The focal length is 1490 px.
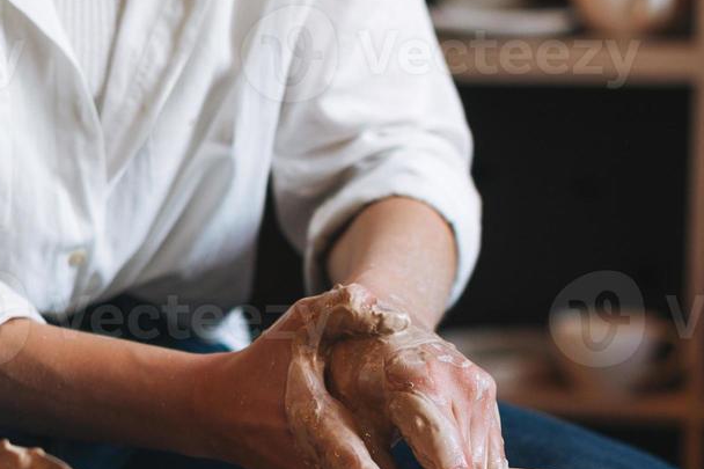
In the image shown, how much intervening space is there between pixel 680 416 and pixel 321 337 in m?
1.17

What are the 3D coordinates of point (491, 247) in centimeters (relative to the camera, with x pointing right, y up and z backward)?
(22, -2, -231)

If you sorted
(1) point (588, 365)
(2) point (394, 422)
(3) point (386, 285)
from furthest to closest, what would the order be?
(1) point (588, 365)
(3) point (386, 285)
(2) point (394, 422)

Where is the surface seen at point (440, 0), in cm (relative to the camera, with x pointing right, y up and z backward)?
(12, 32, -208)

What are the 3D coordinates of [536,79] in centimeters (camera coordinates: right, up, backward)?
(23, 20, -192)

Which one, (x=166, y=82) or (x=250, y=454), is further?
(x=166, y=82)

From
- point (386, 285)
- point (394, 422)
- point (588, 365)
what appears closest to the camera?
point (394, 422)

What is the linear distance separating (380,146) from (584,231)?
3.40 ft

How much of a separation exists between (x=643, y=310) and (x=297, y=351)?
140 centimetres

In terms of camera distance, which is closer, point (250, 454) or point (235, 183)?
point (250, 454)

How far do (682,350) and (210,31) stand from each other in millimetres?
991

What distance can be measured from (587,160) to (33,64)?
4.08 feet

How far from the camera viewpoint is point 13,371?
3.38 ft

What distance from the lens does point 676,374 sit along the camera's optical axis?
204 cm

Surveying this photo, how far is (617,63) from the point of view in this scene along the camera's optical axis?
1893 millimetres

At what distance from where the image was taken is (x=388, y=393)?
2.79ft

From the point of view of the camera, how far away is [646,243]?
229 cm

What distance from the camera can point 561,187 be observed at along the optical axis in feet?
7.50

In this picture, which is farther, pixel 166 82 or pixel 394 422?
pixel 166 82

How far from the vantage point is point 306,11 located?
1.31m

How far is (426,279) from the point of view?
1.20 metres

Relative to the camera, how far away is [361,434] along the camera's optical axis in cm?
86

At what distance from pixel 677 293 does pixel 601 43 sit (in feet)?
1.65
